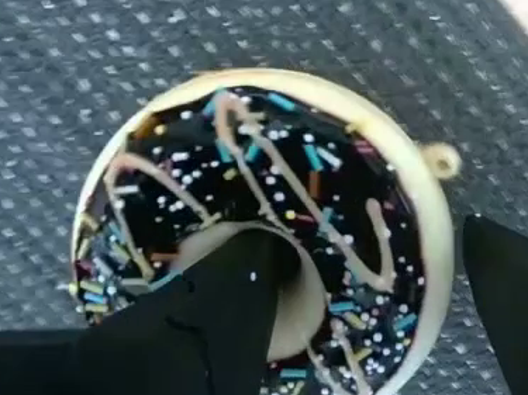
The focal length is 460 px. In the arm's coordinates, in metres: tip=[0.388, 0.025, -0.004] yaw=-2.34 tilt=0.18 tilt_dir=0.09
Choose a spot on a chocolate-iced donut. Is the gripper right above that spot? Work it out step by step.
Chocolate-iced donut: at (289, 184)
Spot straight below the gripper: (374, 232)
Offset right in the picture ≈ -0.015 m
Offset up in the picture ≈ 0.019 m
Picture right, in the arm's axes = (cos(yaw), sin(yaw)) = (cos(-2.34), sin(-2.34)) = (-0.696, -0.718)
Picture up, in the arm's axes = (-sin(yaw), cos(yaw)) = (0.718, -0.696)
Move = offset right × picture right + offset up × picture up = -0.015 × (-0.696, -0.718) + 0.019 × (0.718, -0.696) = (0.024, -0.002) m
Goal = tip + move = (0.388, 0.025) + (0.024, -0.002) = (0.412, 0.023) m
Distance to move = √(0.024² + (-0.002)²) = 0.024 m
Lined up (within 0.02 m)? 0.024 ≥ 0.02, so no
